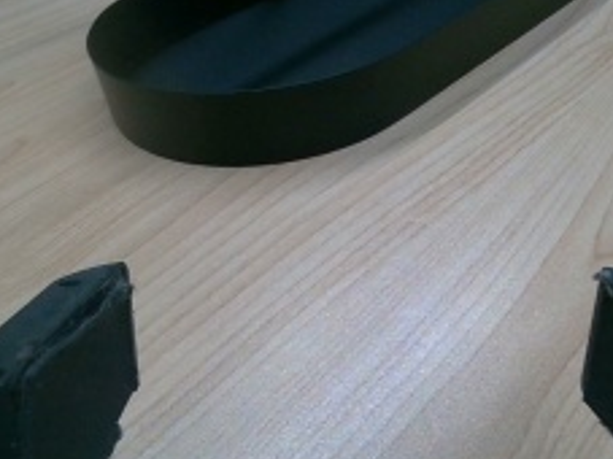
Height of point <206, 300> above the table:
0 millimeters
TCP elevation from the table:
43 millimeters
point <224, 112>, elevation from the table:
23 millimeters
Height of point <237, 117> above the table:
21 millimeters
